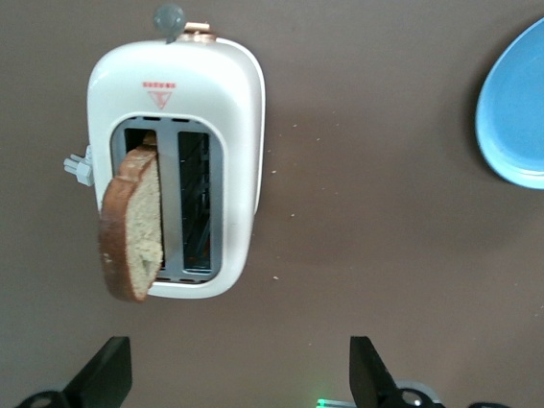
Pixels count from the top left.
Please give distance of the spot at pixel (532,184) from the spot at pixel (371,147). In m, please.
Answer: 0.193 m
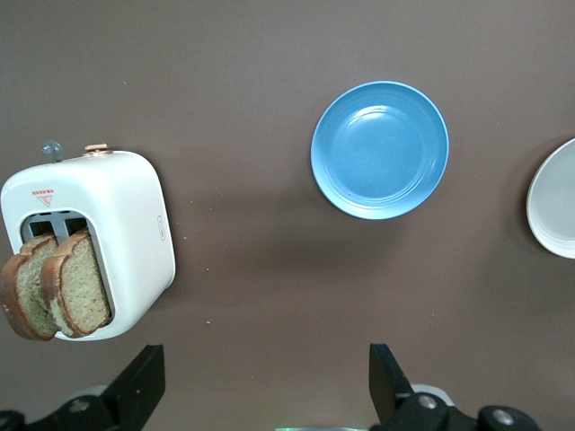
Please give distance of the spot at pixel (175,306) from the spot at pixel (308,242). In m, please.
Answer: 0.258 m
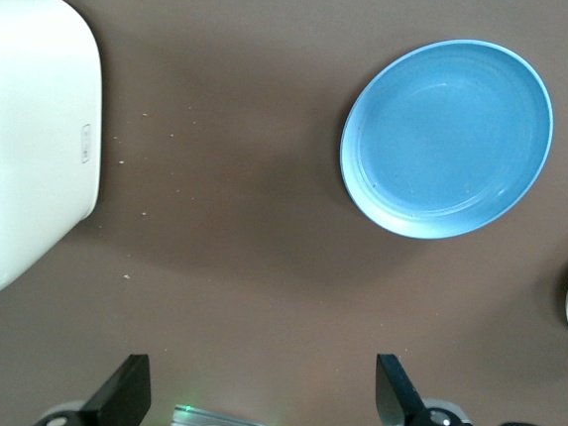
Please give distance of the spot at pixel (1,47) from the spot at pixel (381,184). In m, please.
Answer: 0.333 m
